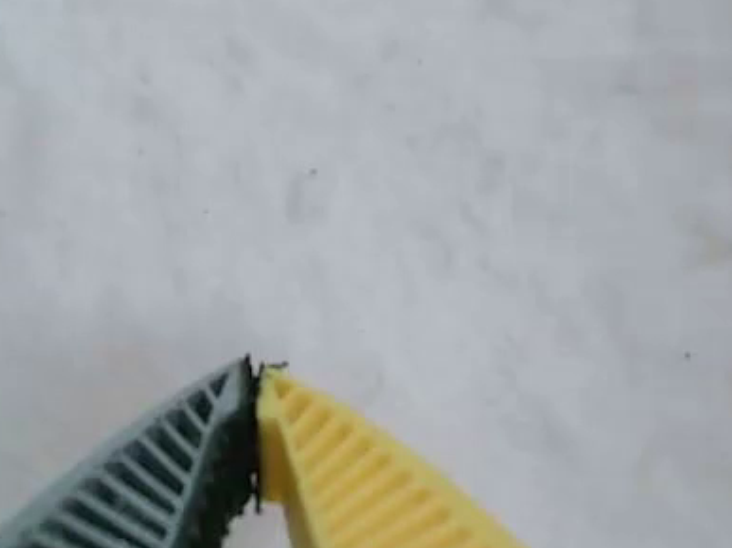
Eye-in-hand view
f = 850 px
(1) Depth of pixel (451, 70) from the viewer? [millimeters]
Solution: 220
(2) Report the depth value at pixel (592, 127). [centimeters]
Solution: 20.8
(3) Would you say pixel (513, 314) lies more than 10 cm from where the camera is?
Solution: Yep.
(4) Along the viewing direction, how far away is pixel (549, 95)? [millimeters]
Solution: 213
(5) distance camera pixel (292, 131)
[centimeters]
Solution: 22.3
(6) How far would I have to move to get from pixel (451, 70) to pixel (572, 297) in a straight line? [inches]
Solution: 2.6
